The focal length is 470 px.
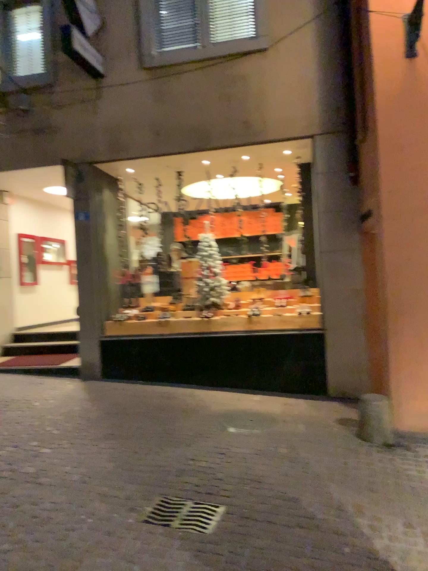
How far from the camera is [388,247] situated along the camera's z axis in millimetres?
4879

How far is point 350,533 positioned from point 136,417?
2640mm

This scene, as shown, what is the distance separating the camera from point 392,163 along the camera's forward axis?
4816 millimetres

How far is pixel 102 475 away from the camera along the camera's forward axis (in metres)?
3.63

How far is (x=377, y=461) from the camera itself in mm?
4043

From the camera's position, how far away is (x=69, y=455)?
3.98m

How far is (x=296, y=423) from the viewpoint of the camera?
491 centimetres

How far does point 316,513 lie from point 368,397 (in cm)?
182

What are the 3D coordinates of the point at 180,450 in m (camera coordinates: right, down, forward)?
(-0.28, 1.50, 4.14)

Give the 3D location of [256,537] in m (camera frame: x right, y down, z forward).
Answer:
(0.26, 1.54, 2.82)

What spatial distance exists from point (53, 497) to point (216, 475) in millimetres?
1201

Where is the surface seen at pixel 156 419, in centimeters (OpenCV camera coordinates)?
(-59, 146, 493)

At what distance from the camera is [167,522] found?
2.99 meters

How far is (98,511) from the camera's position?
122 inches

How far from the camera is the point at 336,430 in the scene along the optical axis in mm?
4746
